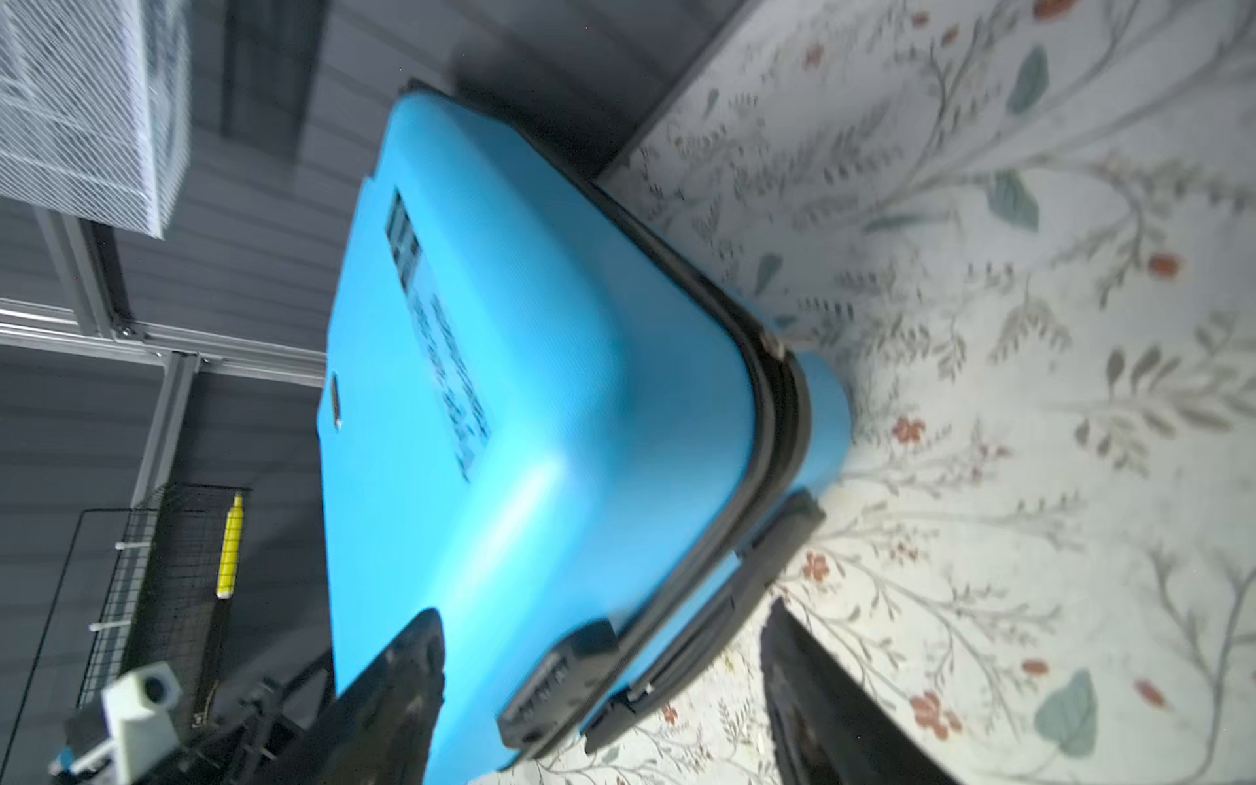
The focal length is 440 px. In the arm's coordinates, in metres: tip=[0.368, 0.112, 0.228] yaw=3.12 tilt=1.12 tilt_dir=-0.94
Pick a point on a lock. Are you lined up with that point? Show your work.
Lock: at (557, 685)
Where the gripper would land if it went straight down: (924, 580)
Offset right in the image ≈ -0.090 m
Offset up in the image ≈ -0.034 m
Image right, in the arm's axes = (cos(yaw), sin(yaw)) = (cos(3.12), sin(3.12)) = (-1.000, 0.022)
Image up, in the arm's axes = (-sin(yaw), cos(yaw)) = (-0.022, -1.000)
Move = offset right · image right + offset up · image up = -0.090 · (-1.000, 0.022) + (-0.034) · (-0.022, -1.000) = (0.091, 0.032) m
Goal = tip + move = (0.368, 0.112) + (0.091, 0.032) = (0.459, 0.144) m
Distance to move = √(0.091² + 0.032²) = 0.096 m
Lined up (within 0.02 m)? 0.096 ≥ 0.02, so no
